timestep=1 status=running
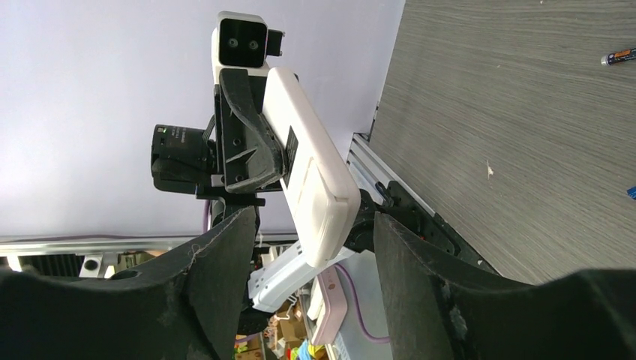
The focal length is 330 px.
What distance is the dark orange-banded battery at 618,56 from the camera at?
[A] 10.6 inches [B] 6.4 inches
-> A
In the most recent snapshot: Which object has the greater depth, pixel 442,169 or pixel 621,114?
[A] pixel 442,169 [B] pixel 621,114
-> A
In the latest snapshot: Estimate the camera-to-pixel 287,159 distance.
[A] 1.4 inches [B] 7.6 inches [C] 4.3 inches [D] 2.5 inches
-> B
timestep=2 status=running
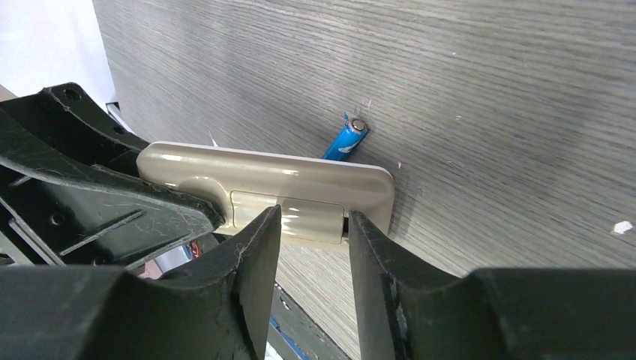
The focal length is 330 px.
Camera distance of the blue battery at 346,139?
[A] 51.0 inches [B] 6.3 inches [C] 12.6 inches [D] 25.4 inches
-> B
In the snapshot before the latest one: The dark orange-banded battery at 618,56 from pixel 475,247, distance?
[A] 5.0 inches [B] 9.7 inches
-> B
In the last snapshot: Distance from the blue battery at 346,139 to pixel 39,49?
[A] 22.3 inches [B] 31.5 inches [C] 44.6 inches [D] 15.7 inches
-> A
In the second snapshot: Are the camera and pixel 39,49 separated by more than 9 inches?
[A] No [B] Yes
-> B
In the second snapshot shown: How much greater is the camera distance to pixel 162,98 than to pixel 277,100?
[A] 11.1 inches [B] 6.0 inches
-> B
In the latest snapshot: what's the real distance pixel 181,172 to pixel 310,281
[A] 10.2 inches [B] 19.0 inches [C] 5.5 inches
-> C
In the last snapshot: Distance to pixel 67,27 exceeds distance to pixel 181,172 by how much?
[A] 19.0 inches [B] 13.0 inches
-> B
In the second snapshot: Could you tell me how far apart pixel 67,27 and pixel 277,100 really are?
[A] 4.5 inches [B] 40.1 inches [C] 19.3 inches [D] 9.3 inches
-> C
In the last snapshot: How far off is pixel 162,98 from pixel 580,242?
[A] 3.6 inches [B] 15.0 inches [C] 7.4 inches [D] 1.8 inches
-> B
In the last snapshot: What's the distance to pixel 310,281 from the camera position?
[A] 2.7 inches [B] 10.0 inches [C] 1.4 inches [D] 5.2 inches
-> B
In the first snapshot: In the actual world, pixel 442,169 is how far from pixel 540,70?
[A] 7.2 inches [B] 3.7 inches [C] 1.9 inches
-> A
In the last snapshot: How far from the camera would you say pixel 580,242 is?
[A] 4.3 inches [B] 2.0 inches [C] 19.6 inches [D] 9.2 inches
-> A
